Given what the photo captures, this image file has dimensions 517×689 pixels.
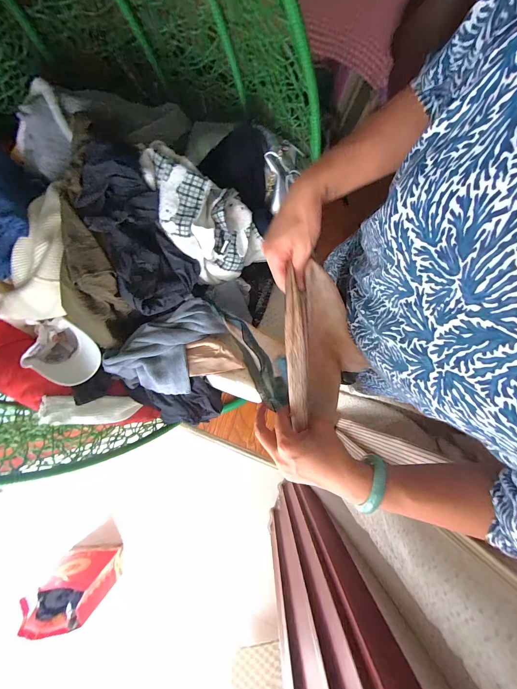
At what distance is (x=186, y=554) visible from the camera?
60.25 inches

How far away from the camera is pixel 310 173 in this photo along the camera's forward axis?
12.95 inches

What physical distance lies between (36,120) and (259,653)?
186.4cm

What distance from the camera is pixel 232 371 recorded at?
779 millimetres

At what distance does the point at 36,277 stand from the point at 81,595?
1143mm

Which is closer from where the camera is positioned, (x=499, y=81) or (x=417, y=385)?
(x=499, y=81)

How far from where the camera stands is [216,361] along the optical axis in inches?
30.38

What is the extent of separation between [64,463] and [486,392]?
831 millimetres

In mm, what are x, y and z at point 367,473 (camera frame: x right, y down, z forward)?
(130, 153, 331)

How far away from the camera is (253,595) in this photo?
134.5cm

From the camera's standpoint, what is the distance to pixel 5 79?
678 millimetres

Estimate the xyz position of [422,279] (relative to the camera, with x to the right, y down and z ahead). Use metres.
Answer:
(0.139, -0.056, 0.235)

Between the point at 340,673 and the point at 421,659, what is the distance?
49.4 centimetres

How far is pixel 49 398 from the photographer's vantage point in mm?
747

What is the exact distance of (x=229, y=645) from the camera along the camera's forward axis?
1145 millimetres

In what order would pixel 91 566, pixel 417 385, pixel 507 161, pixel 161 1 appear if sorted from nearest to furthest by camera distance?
pixel 507 161 < pixel 417 385 < pixel 161 1 < pixel 91 566

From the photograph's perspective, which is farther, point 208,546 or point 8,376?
point 208,546

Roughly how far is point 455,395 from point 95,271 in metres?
0.725

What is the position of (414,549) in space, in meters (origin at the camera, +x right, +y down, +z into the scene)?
(0.251, 0.328, 0.449)

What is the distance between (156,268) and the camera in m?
0.707

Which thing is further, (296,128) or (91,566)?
(91,566)

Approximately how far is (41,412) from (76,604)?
2.716 feet

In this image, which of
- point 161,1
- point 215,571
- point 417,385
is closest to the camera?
point 417,385
